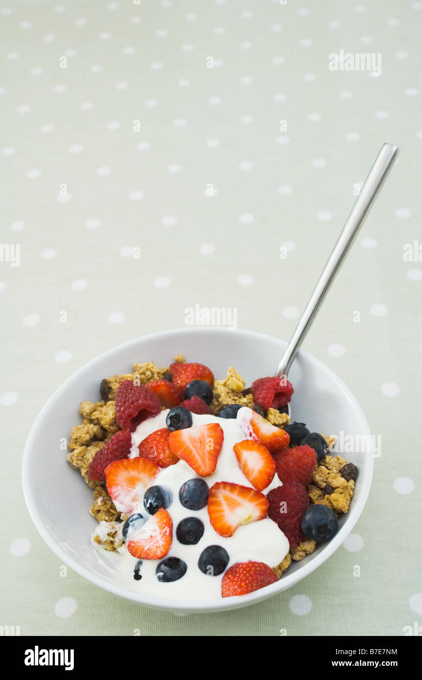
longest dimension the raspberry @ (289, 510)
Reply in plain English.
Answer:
That's around 0.029 meters.
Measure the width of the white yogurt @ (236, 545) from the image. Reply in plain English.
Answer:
The white yogurt @ (236, 545): about 0.080 meters.
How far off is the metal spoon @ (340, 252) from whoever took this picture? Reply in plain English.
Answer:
About 0.445 meters.
